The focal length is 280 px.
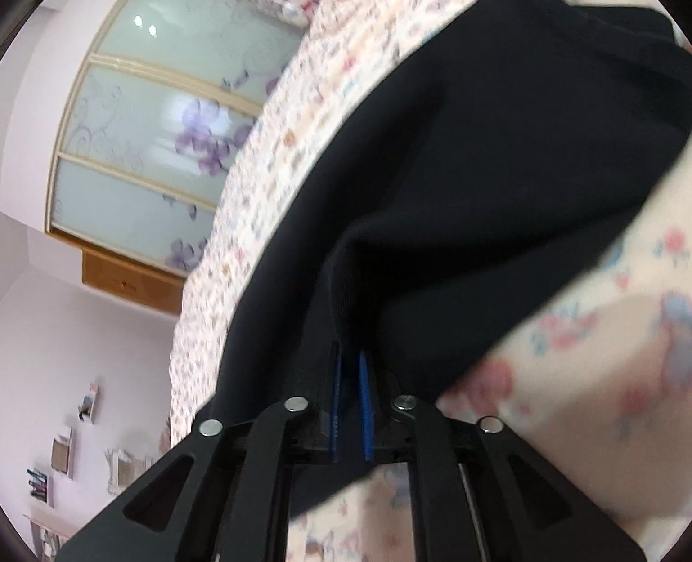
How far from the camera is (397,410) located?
0.073 meters

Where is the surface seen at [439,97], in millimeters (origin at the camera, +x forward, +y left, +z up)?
(113, -47, 93)

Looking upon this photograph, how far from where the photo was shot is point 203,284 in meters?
0.944

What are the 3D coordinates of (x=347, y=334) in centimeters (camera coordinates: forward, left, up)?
(10.9, 0.0, -2.1)

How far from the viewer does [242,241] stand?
1.469 ft

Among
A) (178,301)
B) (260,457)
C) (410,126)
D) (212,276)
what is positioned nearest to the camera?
(260,457)

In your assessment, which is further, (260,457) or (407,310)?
(407,310)

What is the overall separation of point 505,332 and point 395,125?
10.9 centimetres

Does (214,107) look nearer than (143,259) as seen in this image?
Yes

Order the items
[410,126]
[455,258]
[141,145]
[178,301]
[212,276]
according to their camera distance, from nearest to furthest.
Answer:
[455,258]
[410,126]
[212,276]
[141,145]
[178,301]

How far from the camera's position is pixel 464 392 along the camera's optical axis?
0.267 ft

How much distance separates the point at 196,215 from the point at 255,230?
2023mm

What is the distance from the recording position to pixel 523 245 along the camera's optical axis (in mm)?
76

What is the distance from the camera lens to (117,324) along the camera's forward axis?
2443mm

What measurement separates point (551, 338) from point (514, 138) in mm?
77

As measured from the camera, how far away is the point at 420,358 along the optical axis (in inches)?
3.75

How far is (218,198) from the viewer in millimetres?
2001

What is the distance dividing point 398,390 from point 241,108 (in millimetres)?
2171

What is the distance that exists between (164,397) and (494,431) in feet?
10.173

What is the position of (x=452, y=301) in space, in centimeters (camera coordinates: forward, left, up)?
(9.4, -3.8, -0.7)

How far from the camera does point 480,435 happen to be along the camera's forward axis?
60 millimetres

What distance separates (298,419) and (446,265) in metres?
0.072

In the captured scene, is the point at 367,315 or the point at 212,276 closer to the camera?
the point at 367,315
